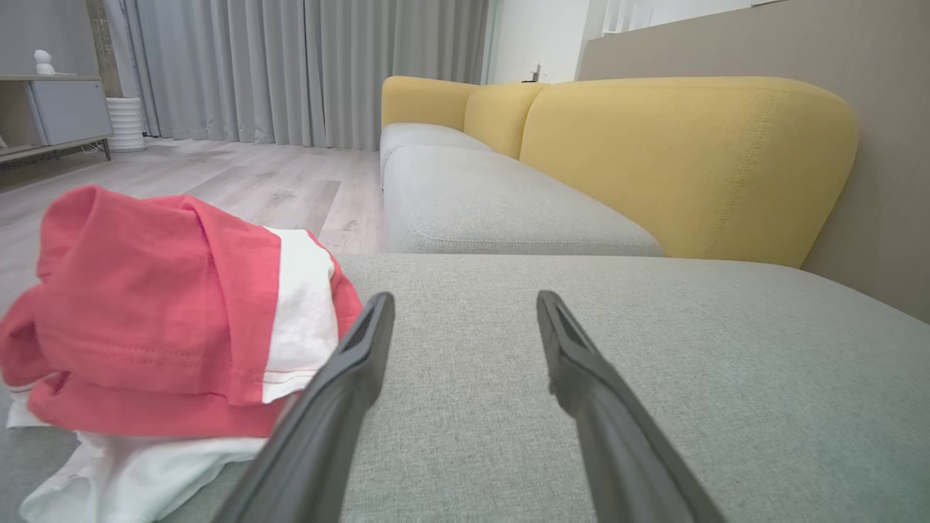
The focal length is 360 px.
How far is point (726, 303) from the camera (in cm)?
39.5
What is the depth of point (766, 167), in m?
0.637
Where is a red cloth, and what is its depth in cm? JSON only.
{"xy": [143, 318], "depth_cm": 15.5}
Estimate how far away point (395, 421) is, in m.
0.215
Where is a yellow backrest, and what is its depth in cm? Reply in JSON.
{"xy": [715, 157], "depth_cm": 68.5}
